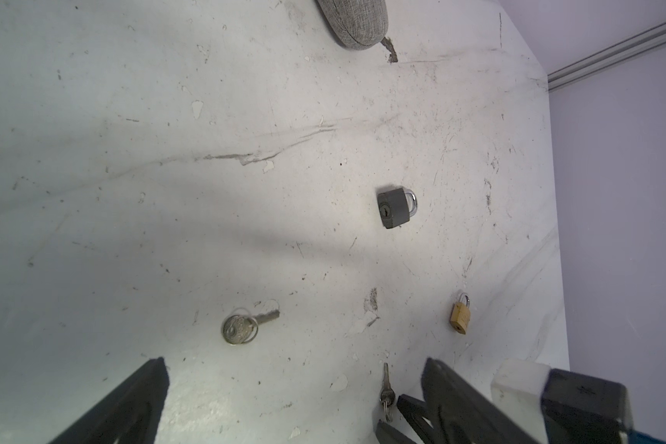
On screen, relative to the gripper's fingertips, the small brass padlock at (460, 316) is higher.
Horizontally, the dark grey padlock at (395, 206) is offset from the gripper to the right.
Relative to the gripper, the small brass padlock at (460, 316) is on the right.
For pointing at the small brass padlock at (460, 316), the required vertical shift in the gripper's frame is down.
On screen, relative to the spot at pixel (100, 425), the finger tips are higher.
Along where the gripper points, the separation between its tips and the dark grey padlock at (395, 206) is 159 mm.
